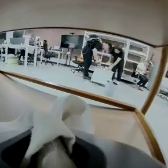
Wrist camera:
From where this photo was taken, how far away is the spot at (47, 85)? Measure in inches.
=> about 13 in
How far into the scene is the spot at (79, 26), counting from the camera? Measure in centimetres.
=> about 24 cm
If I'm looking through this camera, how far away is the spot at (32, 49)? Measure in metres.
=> about 2.89 m
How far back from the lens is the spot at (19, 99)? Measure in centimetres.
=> about 20 cm
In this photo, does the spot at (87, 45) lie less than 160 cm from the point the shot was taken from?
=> no
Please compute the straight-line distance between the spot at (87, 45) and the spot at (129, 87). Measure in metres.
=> about 2.19 m
